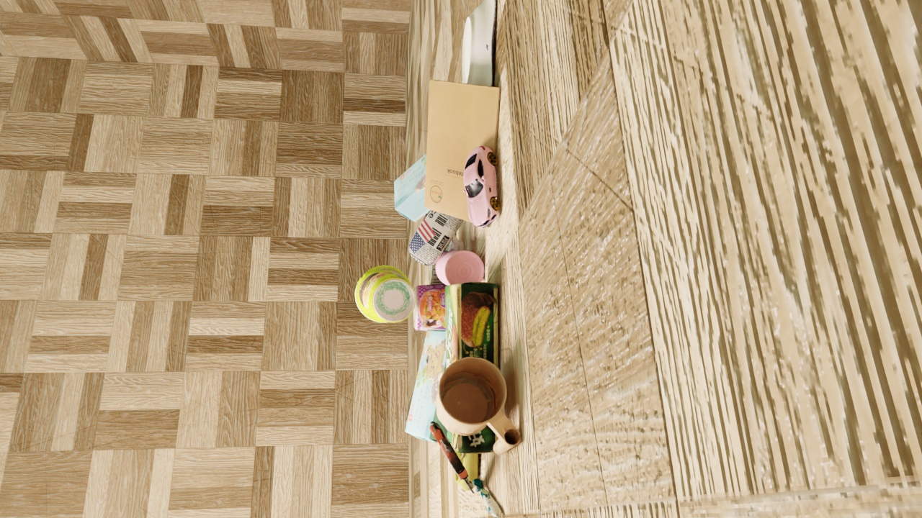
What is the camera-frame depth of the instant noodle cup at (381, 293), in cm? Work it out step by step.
Edge pixels: (354, 293), (415, 294)
Physical size across the line of sight ~ 11.3 cm
Size in pixels = sqrt((415 - 354)**2 + (294 - 293)**2) = 61 px
Focal length ~ 660 px
Depth = focal length * physical size / size in pixels = 660 * 11.3 / 61 = 122.3 cm
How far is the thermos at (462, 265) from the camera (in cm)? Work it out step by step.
Edge pixels: (434, 267), (484, 267)
Physical size across the line of sight ~ 8.7 cm
Size in pixels = 484 - 434 = 50 px
Depth = focal length * physical size / size in pixels = 660 * 8.7 / 50 = 114.8 cm
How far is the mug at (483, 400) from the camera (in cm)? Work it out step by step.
Edge pixels: (493, 364), (493, 452)
Physical size across the line of sight ~ 11.2 cm
Size in pixels = 452 - 364 = 88 px
Depth = focal length * physical size / size in pixels = 660 * 11.2 / 88 = 84.0 cm
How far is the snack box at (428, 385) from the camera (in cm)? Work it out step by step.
Edge pixels: (436, 330), (417, 438)
Physical size across the line of sight ~ 17.6 cm
Size in pixels = sqrt((436 - 417)**2 + (438 - 330)**2) = 110 px
Depth = focal length * physical size / size in pixels = 660 * 17.6 / 110 = 105.6 cm
